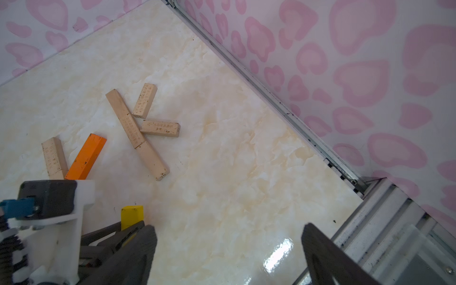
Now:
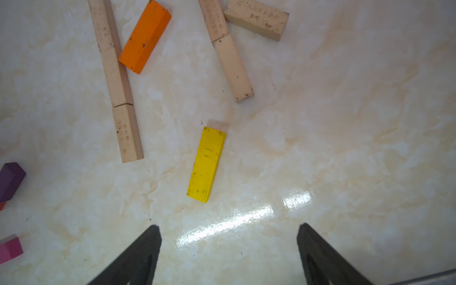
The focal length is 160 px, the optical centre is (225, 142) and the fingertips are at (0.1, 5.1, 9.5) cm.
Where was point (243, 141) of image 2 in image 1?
[168, 206]
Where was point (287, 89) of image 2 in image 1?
[189, 162]
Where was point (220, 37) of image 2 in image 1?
[139, 144]
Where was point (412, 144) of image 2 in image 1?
[268, 172]
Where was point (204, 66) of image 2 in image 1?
[133, 163]
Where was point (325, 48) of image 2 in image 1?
[205, 134]
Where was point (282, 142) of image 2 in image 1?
[194, 197]
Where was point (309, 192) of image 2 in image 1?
[221, 227]
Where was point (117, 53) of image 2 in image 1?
[64, 173]
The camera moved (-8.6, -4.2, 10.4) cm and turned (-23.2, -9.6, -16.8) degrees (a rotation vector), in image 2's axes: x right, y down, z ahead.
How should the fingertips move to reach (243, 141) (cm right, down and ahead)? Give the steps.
Same point in image 1: (168, 206)
Lens distortion: small
Without the rotation = (168, 206) rotated by (23.2, 9.6, 16.8) degrees = (194, 124)
Disparity in x = 194 - 243 = -49 px
Pixels from centre = 194 - 225 = -31 px
Depth = (focal length * move right - pixels from centre * move ahead) / disparity = (160 * (-8.6) - (-31) * 10.4) / (-49) = (-1376 - (-322.4)) / (-49) = -1053.6 / (-49) = 21.5 cm
Right of the camera = (x - centre x) * depth / focal length = (243 - 225) * 21.5 / 160 = 2.4 cm
Down from the camera = (y - centre y) * depth / focal length = (141 - 142) * 21.5 / 160 = -0.1 cm
Offset = (right, down, depth) - fingertips = (2.4, -0.1, 21.5) - (0.1, 5.1, 9.5) = (2.3, -5.2, 12.0) cm
Would the fingertips close on that exact spot? no
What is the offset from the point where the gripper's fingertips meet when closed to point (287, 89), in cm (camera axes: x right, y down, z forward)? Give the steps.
Same point in image 1: (189, 162)
Lens distortion: small
Without the rotation = (189, 162) rotated by (23.2, 9.6, 16.8) degrees = (221, 89)
Disparity in x = 221 - 287 = -66 px
Pixels from centre = 221 - 225 = -4 px
Depth = (focal length * move right - pixels from centre * move ahead) / disparity = (160 * (-8.6) - (-4) * 10.4) / (-66) = (-1376 - (-41.6)) / (-66) = -1334.4 / (-66) = 20.2 cm
Right of the camera ≈ 7.8 cm
Down from the camera ≈ -6.3 cm
Offset = (right, down, depth) - fingertips = (7.8, -6.3, 20.2) - (0.1, 5.1, 9.5) = (7.7, -11.4, 10.7) cm
Would the fingertips close on that exact spot? no
